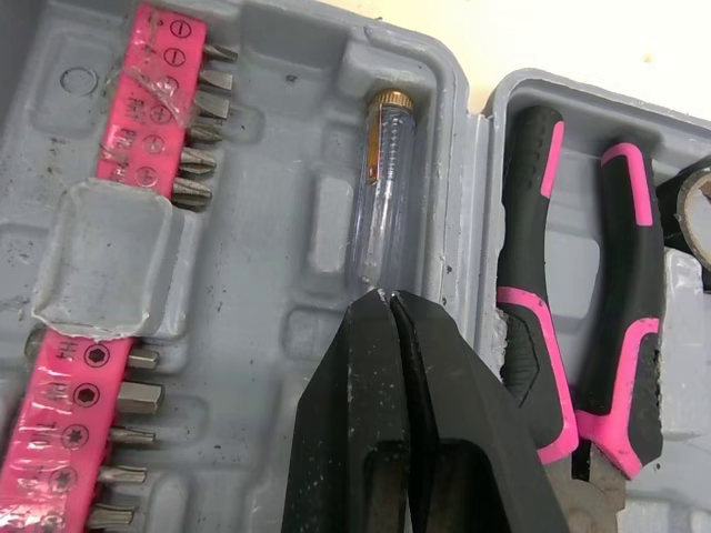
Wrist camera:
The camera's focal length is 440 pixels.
measured depth of the tester at 383,189 (m) ... 0.115
Euclidean distance the spot at 687,188 to the tester at 383,189 (m) ... 0.101
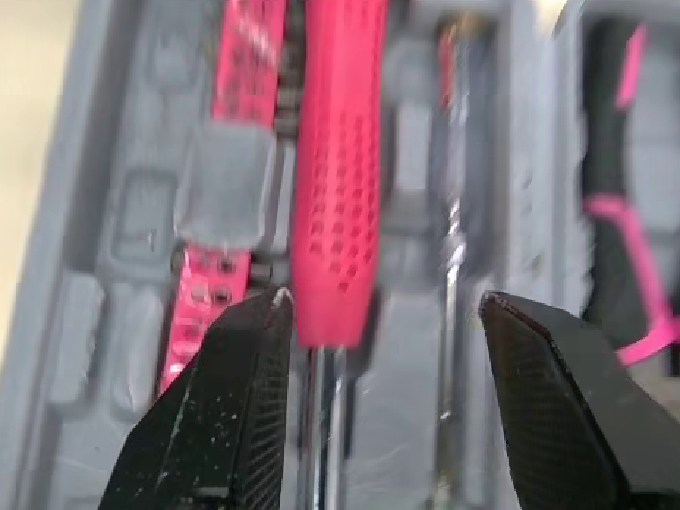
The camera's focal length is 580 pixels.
measured depth of the hammer handle at 337,244 (m) ... 0.140
Euclidean distance the hammer handle at 337,244 to the spot at 241,78 (m) ... 0.051
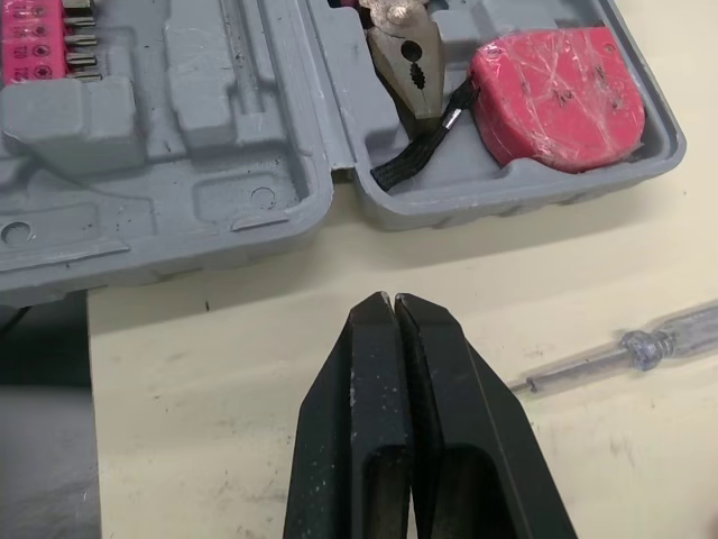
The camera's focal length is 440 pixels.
measured depth of the spot at 77,161 (m) ... 0.132
Euclidean distance the spot at 628,422 to the red tape measure at 554,96 (m) ... 0.111
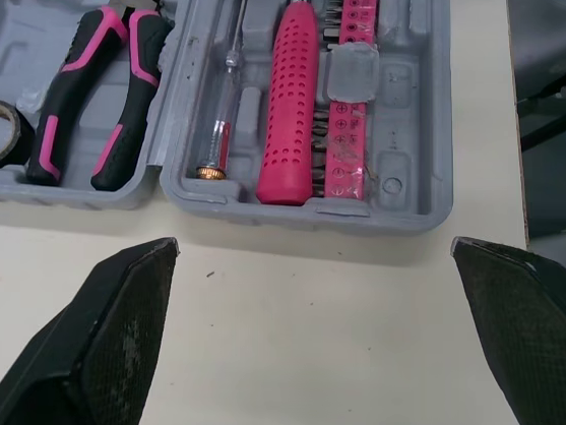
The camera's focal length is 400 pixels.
measured depth of the pink bit strip at 351,139 (m) ... 0.172
Euclidean distance the thin screwdriver at 224,119 to the pink bit strip at 351,139 (m) ... 0.060
